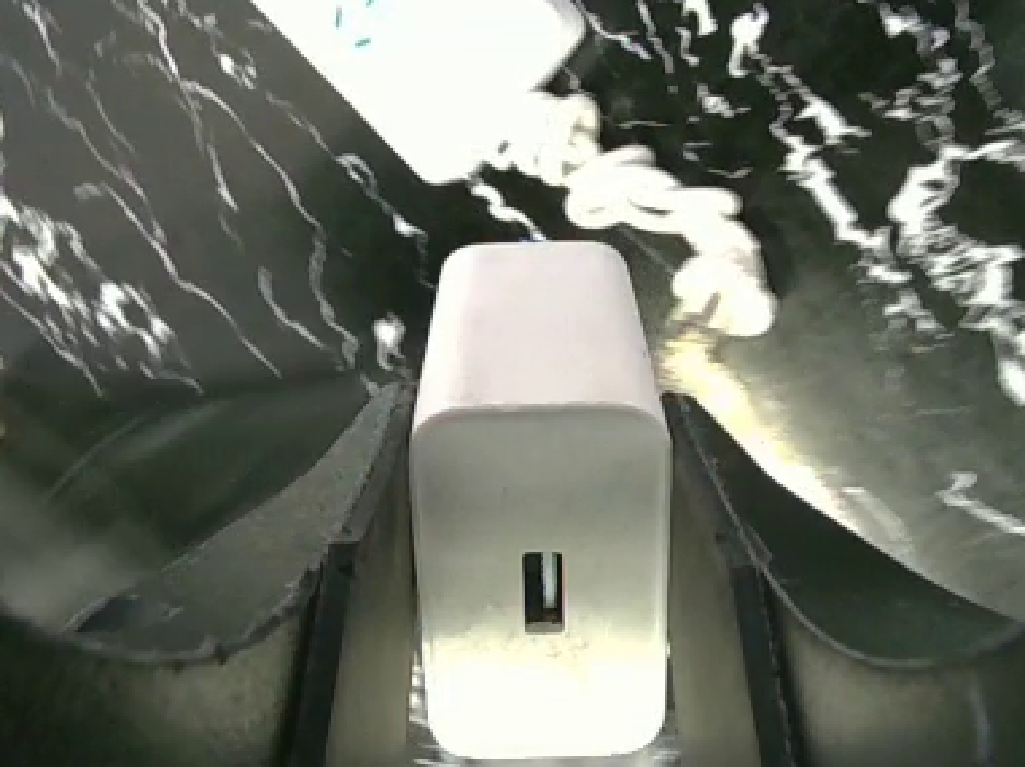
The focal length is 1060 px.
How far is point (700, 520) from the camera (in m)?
0.10
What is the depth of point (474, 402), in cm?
12.2
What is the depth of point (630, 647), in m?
0.13
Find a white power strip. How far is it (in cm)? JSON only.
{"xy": [423, 17], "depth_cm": 36.6}
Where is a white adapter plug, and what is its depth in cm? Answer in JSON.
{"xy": [542, 445], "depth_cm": 12.2}
